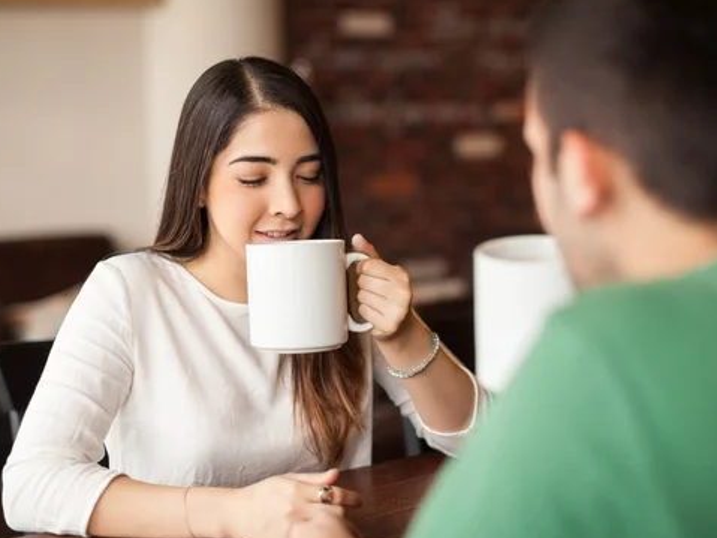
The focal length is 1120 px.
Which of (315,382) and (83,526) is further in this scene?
(315,382)

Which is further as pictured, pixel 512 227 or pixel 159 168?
pixel 512 227

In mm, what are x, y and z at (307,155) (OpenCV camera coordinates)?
(-68, -152, 1491)

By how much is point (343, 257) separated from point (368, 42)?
321cm

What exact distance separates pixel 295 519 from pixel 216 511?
0.10 m

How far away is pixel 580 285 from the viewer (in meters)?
0.84

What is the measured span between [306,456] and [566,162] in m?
0.84

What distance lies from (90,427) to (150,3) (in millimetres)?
2878

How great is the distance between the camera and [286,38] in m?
4.28

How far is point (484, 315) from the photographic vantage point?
1.29m

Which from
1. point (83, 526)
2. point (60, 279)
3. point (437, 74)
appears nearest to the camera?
point (83, 526)

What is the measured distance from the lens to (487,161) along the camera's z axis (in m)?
4.72

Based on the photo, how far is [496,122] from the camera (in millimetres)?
4719

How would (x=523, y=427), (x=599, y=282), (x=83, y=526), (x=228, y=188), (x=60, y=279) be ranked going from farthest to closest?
(x=60, y=279)
(x=228, y=188)
(x=83, y=526)
(x=599, y=282)
(x=523, y=427)

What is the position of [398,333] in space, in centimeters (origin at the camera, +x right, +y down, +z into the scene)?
(5, 8, 145)

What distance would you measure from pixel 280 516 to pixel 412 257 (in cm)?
350

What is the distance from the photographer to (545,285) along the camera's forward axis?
1244 millimetres

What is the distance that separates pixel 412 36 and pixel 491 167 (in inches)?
25.8

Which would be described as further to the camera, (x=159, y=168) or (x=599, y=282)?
(x=159, y=168)

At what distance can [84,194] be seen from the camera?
4.02 metres

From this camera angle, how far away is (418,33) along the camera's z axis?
4.52 metres

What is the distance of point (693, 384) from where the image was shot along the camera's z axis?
65cm

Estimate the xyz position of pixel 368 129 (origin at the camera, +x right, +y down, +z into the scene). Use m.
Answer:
(0.04, -0.56, 4.47)
